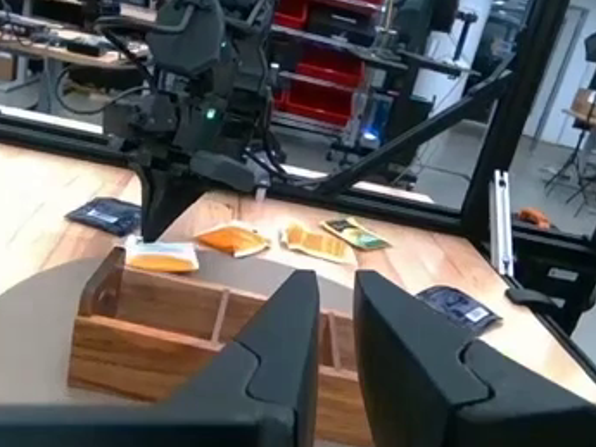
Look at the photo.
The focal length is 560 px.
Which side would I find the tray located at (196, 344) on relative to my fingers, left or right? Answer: I'm going with left.
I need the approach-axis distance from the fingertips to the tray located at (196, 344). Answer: About 19.0 centimeters.
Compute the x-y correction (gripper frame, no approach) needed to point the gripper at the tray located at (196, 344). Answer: Shift 6.5 centimeters to the left and 14.0 centimeters down.
